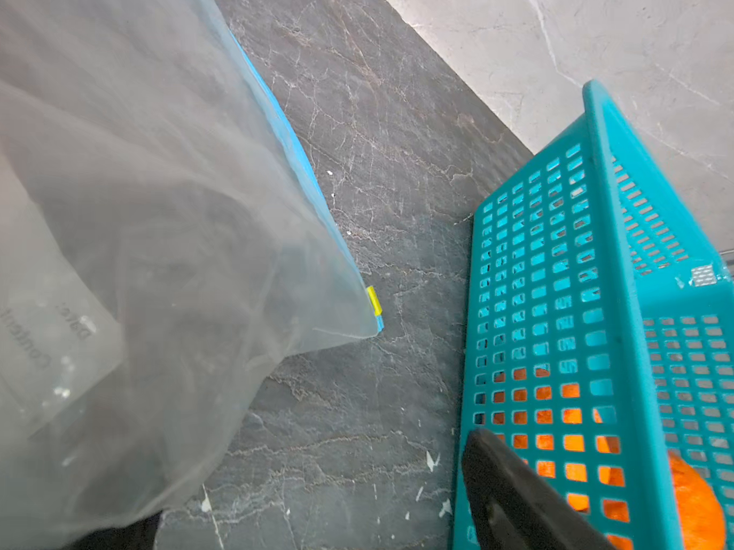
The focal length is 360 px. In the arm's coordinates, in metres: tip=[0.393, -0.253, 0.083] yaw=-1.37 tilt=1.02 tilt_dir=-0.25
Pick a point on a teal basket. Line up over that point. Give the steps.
Teal basket: at (614, 369)
Going straight down, the gripper lands at: (223, 443)
Offset right in the image ≈ 0.128 m
Offset up in the image ≈ 0.025 m
Image right, in the arm's axes = (cos(yaw), sin(yaw)) = (cos(-1.37), sin(-1.37)) = (0.199, -0.980)
Image up, in the arm's axes = (-sin(yaw), cos(yaw)) = (0.980, 0.199)
Move = offset right * image right + offset up * image up = 0.128 * (0.199, -0.980) + 0.025 * (0.980, 0.199) = (0.050, -0.120) m
Target = tip + move = (0.393, -0.253) + (0.050, -0.120) = (0.443, -0.373) m
Length of the move = sqrt(0.050^2 + (-0.120)^2) = 0.130 m
Already lined up (within 0.02 m)? 0.130 >= 0.02, so no
